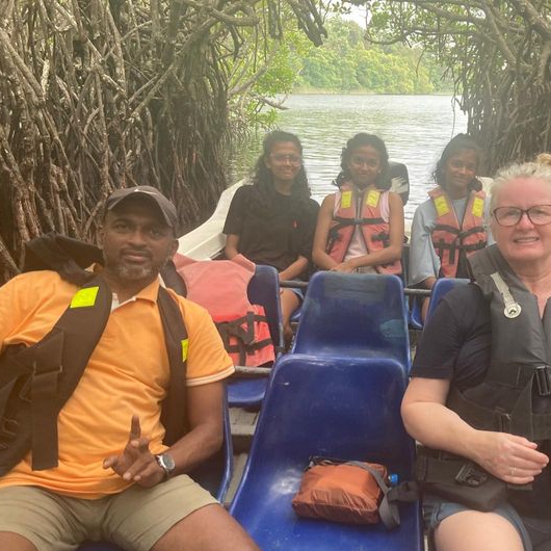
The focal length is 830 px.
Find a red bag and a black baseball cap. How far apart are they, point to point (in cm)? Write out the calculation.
Red bag: pixel (345, 493), depth ≈ 179.3 cm
Black baseball cap: pixel (147, 195), depth ≈ 181.0 cm
Gap across the image ≈ 77.5 cm
Depth gap = 181.0 - 179.3 = 1.7 cm
Total distance = sqrt(gap across the image^2 + depth gap^2) = sqrt(77.5^2 + 1.7^2) = 77.5 cm
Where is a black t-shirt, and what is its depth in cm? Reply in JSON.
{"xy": [472, 359], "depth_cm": 175.6}
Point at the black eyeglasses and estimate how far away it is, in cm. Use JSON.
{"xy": [518, 213], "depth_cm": 179.3}
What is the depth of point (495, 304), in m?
1.761
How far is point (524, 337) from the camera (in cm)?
171.4
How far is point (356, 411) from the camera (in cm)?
197.1
